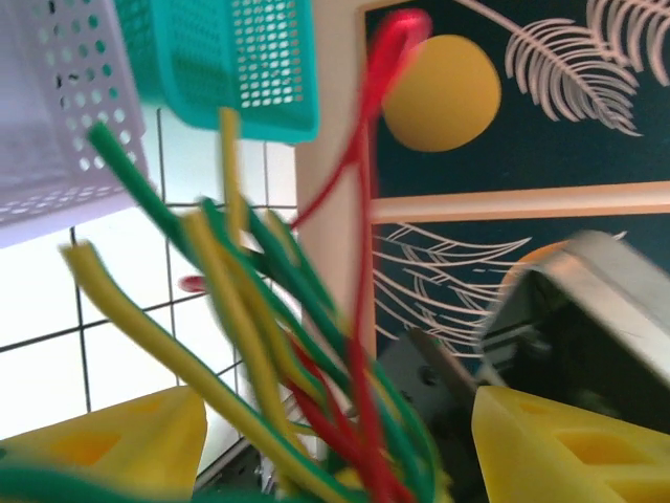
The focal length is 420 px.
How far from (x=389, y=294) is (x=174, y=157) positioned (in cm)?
41.7

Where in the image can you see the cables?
[262,314]

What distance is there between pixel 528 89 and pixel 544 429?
0.642 meters

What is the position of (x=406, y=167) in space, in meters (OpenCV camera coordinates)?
(0.120, -0.141, 0.677)

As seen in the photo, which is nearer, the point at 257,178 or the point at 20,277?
the point at 20,277

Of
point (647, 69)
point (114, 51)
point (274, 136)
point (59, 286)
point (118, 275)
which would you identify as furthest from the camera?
point (647, 69)

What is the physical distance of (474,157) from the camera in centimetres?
63.5

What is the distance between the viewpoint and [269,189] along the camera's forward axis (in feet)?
1.984

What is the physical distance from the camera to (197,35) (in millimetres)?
454

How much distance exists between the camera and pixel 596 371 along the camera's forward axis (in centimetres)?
9.0

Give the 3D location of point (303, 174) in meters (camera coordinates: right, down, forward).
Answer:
(-0.052, -0.138, 0.720)

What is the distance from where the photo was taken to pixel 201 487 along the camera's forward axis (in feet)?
1.485

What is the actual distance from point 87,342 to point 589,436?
0.365 metres

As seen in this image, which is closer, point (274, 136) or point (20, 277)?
point (20, 277)

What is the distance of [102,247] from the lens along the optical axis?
350mm

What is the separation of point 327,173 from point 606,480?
68.8 centimetres

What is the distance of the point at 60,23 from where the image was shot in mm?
264

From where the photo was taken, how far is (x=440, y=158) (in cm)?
65.5
